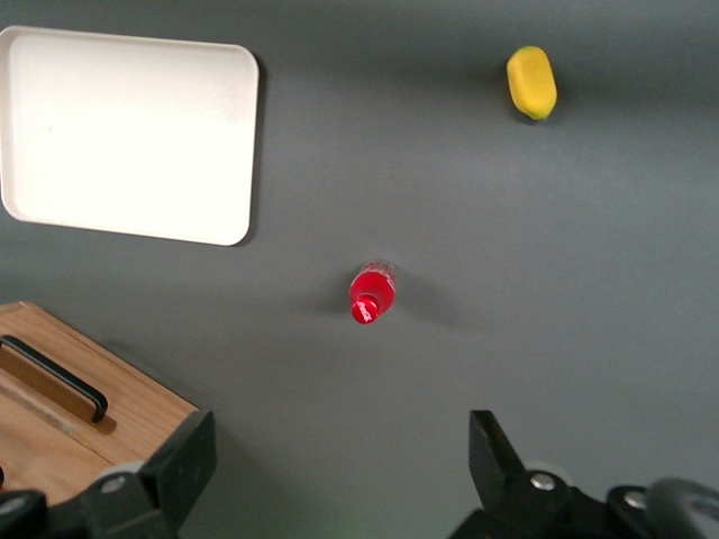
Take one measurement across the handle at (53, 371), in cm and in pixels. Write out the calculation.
Real span ~ 16.0 cm
Edges: (10, 336), (104, 413)
Span in the image = sqrt((104 - 10)**2 + (413 - 336)**2) = 122 px
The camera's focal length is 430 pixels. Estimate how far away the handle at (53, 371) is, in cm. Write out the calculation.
Distance = focal length * real span / span in the image = 430 * 16.0 / 122 = 56.4 cm
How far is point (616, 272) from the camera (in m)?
0.583
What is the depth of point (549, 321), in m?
0.603
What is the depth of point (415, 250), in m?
0.605
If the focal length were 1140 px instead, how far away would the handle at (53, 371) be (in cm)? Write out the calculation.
Distance = focal length * real span / span in the image = 1140 * 16.0 / 122 = 149.5 cm
